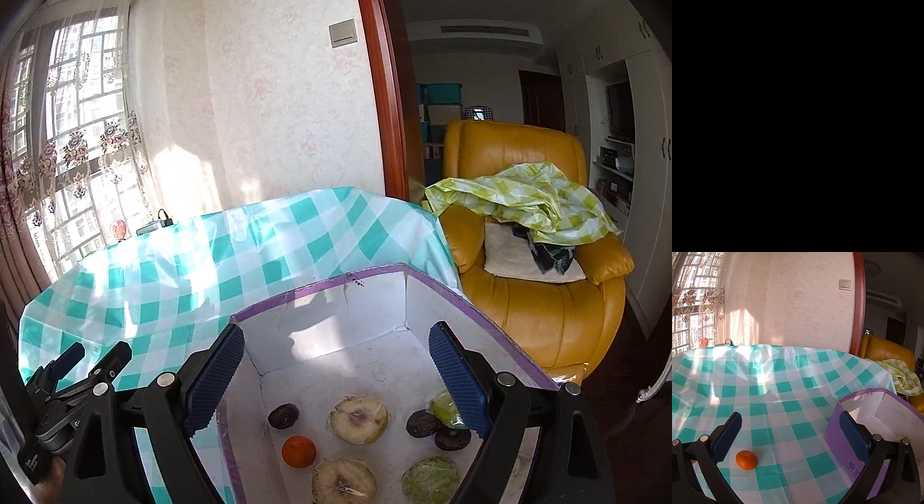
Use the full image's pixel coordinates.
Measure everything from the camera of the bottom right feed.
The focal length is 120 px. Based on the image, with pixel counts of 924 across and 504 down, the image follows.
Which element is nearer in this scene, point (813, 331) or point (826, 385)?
point (826, 385)

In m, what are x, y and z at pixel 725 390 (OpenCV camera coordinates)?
(-0.287, 0.050, 0.407)

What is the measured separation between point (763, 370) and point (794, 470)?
413mm

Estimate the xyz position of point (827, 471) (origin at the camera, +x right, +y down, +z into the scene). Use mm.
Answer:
(68, 201, 196)

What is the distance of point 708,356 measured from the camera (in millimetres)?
417

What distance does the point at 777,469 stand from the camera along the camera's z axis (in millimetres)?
193

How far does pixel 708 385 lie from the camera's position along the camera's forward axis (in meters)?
0.385

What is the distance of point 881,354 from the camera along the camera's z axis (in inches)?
43.88

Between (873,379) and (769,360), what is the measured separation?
443 millimetres

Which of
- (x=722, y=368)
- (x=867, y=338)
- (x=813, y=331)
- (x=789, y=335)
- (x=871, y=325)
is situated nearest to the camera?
(x=722, y=368)

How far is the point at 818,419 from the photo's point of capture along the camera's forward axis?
0.355m

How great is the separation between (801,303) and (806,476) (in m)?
0.995

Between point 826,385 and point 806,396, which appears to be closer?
point 806,396

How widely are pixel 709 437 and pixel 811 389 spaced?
45.3cm

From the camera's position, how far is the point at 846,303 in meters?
0.653

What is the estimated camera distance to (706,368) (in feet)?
1.332

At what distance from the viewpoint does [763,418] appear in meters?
0.331
